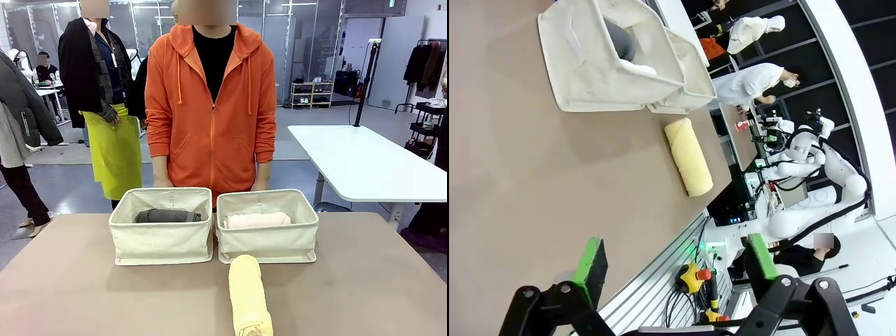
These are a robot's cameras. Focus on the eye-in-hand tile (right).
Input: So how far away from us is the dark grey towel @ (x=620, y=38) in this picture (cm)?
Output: ~48.5 cm
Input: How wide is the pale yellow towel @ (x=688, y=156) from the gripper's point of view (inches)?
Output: ~3.1 in
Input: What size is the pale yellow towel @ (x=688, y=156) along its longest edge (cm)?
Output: ~21.0 cm
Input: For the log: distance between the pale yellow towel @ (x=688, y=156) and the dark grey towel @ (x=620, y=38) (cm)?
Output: ~34.2 cm
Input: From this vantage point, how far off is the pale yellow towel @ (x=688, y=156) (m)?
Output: ~0.668 m
